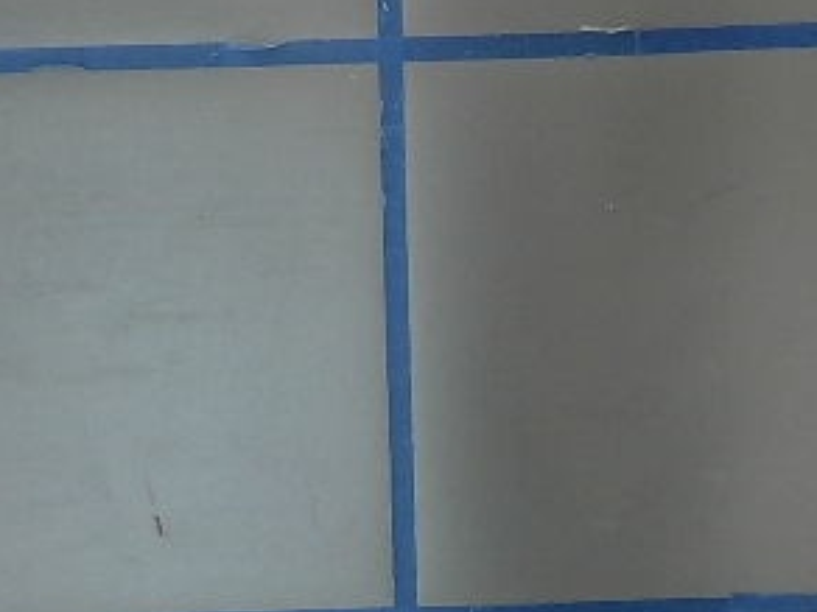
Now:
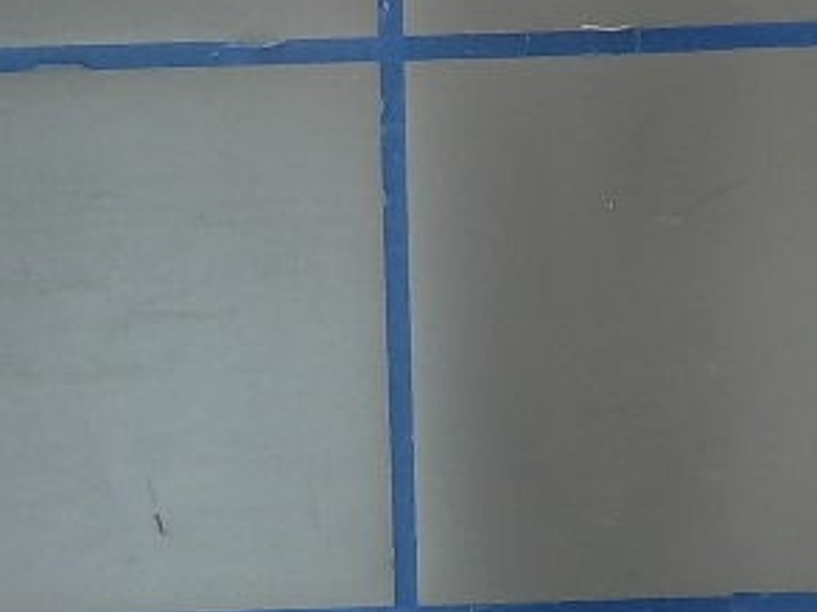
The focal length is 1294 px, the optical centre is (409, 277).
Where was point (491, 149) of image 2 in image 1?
[490, 150]
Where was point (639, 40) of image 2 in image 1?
[638, 41]
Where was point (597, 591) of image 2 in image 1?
[596, 592]
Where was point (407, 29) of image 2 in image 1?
[406, 30]
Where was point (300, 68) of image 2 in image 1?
[300, 69]
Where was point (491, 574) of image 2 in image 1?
[490, 575]
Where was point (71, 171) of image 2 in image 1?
[70, 173]
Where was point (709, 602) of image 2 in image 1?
[708, 603]
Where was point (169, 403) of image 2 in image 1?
[168, 405]
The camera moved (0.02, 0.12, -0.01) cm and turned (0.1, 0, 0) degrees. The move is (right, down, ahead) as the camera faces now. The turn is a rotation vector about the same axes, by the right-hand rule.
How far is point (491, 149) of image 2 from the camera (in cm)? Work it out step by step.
Same point in image 1: (490, 150)
Lens distortion: small
With the camera's turn undone = (490, 150) rotated by (-0.1, 0, 0) degrees = (490, 152)
Disparity in y = 152 - 149 = 3 px, too small to triangulate
Depth ≈ 52.0 cm
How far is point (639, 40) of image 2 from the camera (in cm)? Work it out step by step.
Same point in image 1: (638, 41)
Lens distortion: small
With the camera's turn undone = (638, 41) rotated by (-0.1, 0, 0) degrees = (638, 43)
Disparity in y = 43 - 40 = 3 px, too small to triangulate
Depth ≈ 51.4 cm
